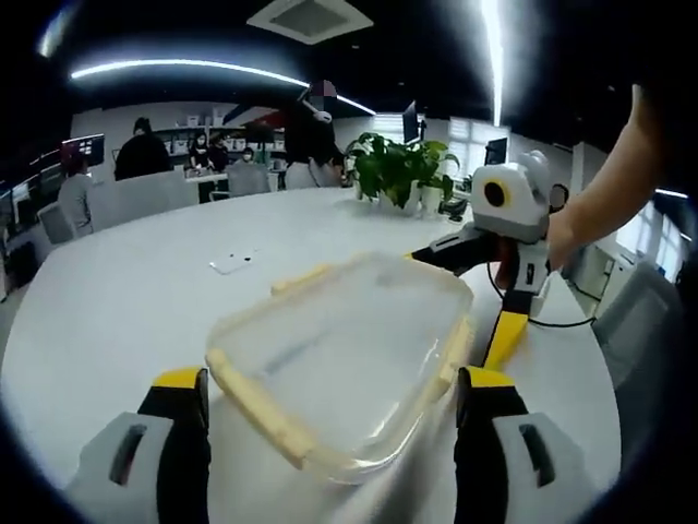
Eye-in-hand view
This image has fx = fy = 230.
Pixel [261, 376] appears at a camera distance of 15.5 cm.
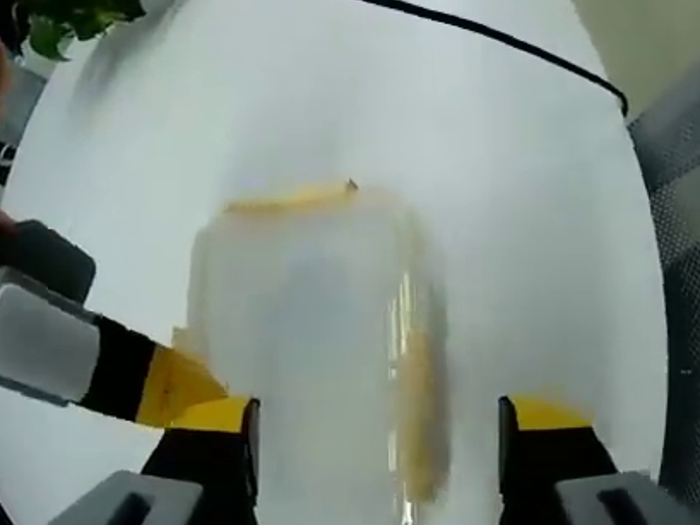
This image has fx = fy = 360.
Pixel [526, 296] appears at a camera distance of 17.6 cm.
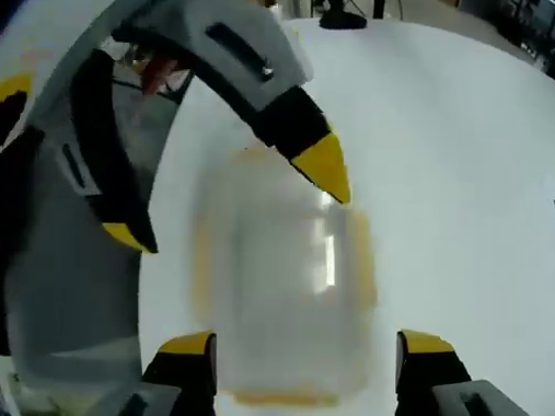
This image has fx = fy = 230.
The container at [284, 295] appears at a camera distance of 19.9 cm.
